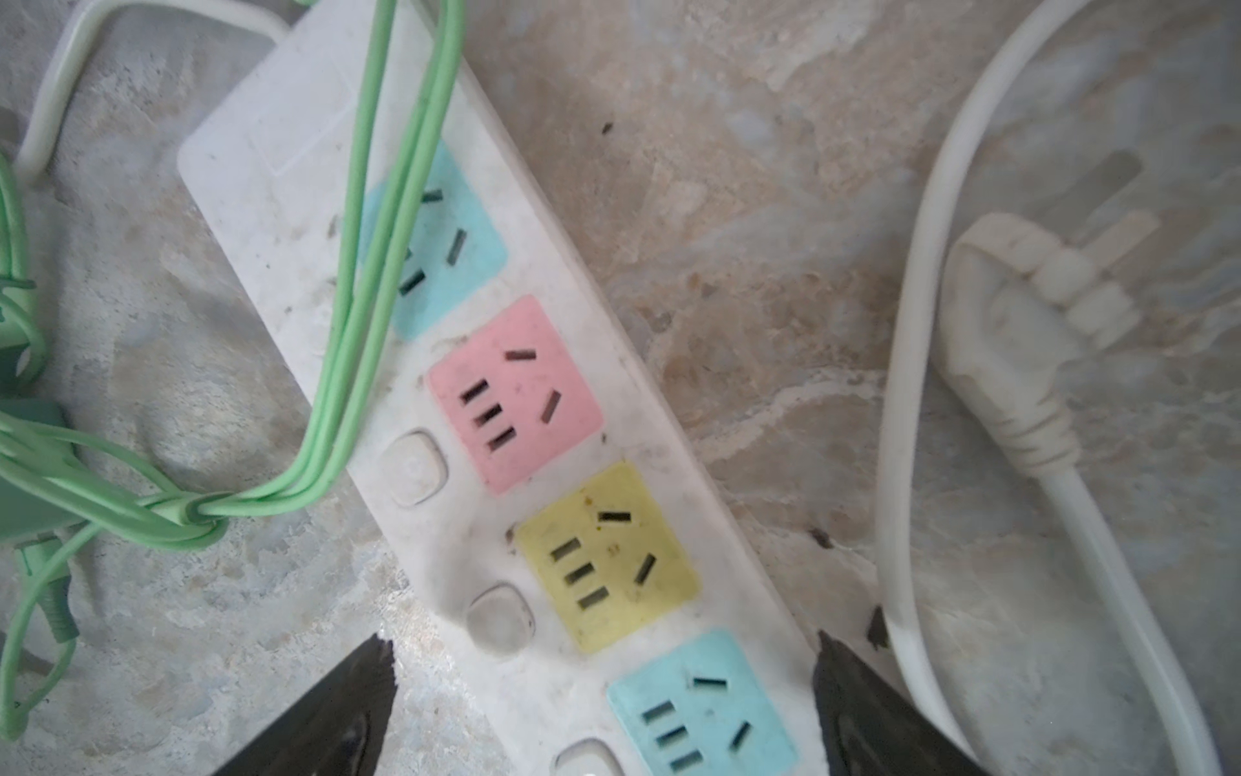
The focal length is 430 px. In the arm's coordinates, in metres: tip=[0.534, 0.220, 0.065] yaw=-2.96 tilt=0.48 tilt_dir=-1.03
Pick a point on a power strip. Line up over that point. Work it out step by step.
Power strip: pixel (627, 642)
Where the gripper would land: (600, 641)
Gap right in the image ~ 0.006 m
Gap up in the image ~ 0.000 m
Image right, in the arm's axes = (cos(yaw), sin(yaw)) = (cos(-2.96), sin(-2.96)) = (-0.984, -0.181)
Image up, in the arm's axes = (-sin(yaw), cos(yaw)) = (0.181, -0.984)
Move = gap right * image right + gap up * image up = 0.006 * (-0.984, -0.181) + 0.000 * (0.181, -0.984) = (-0.006, -0.001) m
Target = tip + move = (0.534, 0.220) + (-0.006, -0.001) = (0.528, 0.219) m
Length of the move = sqrt((-0.006)**2 + (-0.001)**2) = 0.006 m
Lined up before the move (within 0.02 m)? 0.006 < 0.02, so yes
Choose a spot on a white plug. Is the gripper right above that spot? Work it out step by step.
White plug: pixel (1036, 308)
Where the gripper would land: (600, 641)
Gap right in the image ~ 0.089 m
Gap up in the image ~ 0.071 m
Image right, in the arm's axes = (cos(yaw), sin(yaw)) = (cos(-2.96), sin(-2.96)) = (-0.984, -0.181)
Image up, in the arm's axes = (-sin(yaw), cos(yaw)) = (0.181, -0.984)
Move = gap right * image right + gap up * image up = 0.089 * (-0.984, -0.181) + 0.071 * (0.181, -0.984) = (-0.075, -0.086) m
Target = tip + move = (0.534, 0.220) + (-0.075, -0.086) = (0.459, 0.134) m
Length of the move = sqrt((-0.075)**2 + (-0.086)**2) = 0.114 m
Lined up (within 0.02 m)? 0.114 >= 0.02, so no
